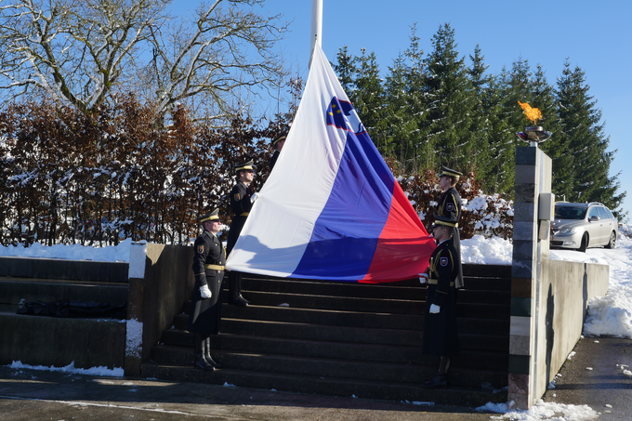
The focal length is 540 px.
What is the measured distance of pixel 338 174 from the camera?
8.09 metres

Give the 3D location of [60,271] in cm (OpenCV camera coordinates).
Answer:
(-426, 102, 903)

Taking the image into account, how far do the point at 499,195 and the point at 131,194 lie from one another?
827 cm

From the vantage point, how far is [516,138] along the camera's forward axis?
40.6 meters

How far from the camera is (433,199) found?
41.4ft

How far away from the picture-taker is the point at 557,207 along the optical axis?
56.8 feet

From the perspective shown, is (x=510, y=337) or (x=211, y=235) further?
(x=211, y=235)

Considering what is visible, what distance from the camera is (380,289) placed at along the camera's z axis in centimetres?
793

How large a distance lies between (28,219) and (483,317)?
10.2 meters

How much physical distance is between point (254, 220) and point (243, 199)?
2.19ft

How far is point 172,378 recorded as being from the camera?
6875 millimetres

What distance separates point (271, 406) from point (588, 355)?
5.27 meters

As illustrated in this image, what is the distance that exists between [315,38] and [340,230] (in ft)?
13.8

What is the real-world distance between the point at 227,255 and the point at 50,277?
320 cm

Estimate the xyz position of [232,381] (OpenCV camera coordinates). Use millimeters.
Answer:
(-1022, 2102, 6652)

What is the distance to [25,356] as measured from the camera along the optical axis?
7387mm

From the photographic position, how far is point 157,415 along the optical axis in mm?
5418

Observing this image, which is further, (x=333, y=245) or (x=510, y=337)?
(x=333, y=245)

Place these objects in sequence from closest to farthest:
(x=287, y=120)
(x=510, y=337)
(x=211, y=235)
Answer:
(x=510, y=337)
(x=211, y=235)
(x=287, y=120)

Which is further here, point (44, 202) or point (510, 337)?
point (44, 202)

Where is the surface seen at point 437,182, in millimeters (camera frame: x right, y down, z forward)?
(2910, -669, 12984)

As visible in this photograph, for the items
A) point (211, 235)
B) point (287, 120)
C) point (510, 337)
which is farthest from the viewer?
point (287, 120)

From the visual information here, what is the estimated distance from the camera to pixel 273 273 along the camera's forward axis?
7020 millimetres
